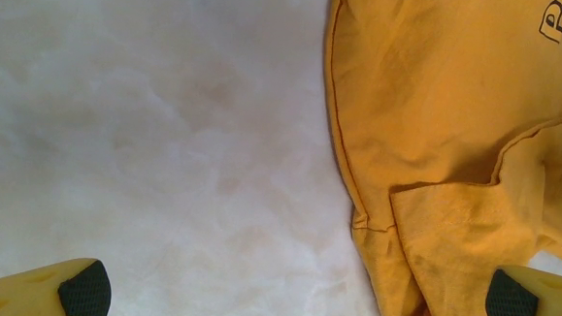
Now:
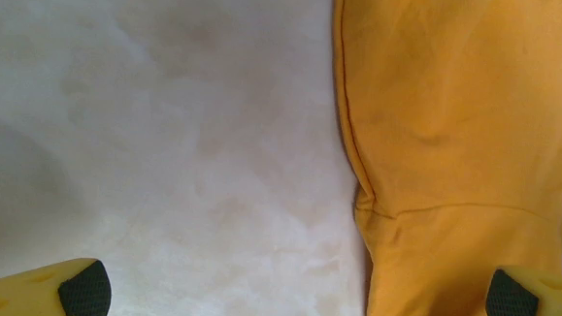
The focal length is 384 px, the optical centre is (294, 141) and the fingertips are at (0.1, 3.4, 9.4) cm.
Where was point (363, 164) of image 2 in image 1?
[357, 187]
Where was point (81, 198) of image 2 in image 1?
[126, 233]
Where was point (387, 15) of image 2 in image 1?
[370, 57]
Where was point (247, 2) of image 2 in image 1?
[256, 65]
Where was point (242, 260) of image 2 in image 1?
[258, 282]
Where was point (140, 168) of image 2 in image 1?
[172, 205]
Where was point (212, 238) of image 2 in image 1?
[232, 263]
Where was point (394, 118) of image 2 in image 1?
[382, 144]
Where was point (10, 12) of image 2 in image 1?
[76, 89]
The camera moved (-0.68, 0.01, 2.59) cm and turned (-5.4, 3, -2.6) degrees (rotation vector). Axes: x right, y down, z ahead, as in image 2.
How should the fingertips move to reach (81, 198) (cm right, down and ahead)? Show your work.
In image 1: (126, 233)
Lens distortion: small, but there's too little parallax to triangulate reliably
Depth ≈ 10.8 cm
Right of the camera = (x - centre x) × depth / focal length = (81 - 294) × 10.8 / 384 = -6.0 cm
Down from the camera = (y - centre y) × depth / focal length = (198 - 141) × 10.8 / 384 = 1.6 cm
From the fingertips = (right, down, depth) - fingertips = (-6.0, 1.6, 10.8) - (0.1, 3.4, 9.4) = (-6.1, -1.8, 1.4) cm
Between the fingers? no
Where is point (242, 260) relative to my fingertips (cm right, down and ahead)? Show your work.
In image 1: (258, 282)
Lens distortion: small
Corrected for the turn = (258, 282) rotated by (5.4, -3, 2.6) degrees = (234, 241)
Disparity in y = 241 - 260 = -19 px
Pixels from centre = 241 - 141 = 100 px
Depth = (focal length × move down - pixels from centre × move ahead) / disparity = (384 × 0.01 - 100 × 2.59) / (-19) = (3.84 - 259) / (-19) = -255.16 / (-19) = 13.4 cm
Right of the camera = (x - centre x) × depth / focal length = (242 - 294) × 13.4 / 384 = -1.8 cm
Down from the camera = (y - centre y) × depth / focal length = (260 - 141) × 13.4 / 384 = 4.2 cm
From the fingertips = (right, down, depth) - fingertips = (-1.8, 4.2, 13.4) - (0.1, 3.4, 9.4) = (-1.9, 0.8, 4.0) cm
Between the fingers? no
